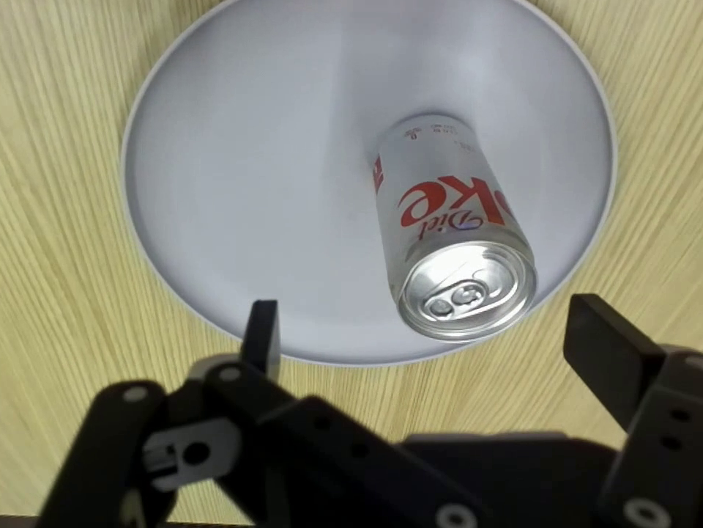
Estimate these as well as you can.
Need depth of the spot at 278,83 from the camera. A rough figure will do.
Roughly 26 centimetres.
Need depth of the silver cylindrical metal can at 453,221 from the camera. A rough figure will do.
Roughly 20 centimetres.
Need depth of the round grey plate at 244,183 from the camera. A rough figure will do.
Roughly 30 centimetres.
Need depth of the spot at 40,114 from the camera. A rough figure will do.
Roughly 27 centimetres.
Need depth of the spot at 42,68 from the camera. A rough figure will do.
Roughly 25 centimetres.
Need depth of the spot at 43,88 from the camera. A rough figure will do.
Roughly 26 centimetres.
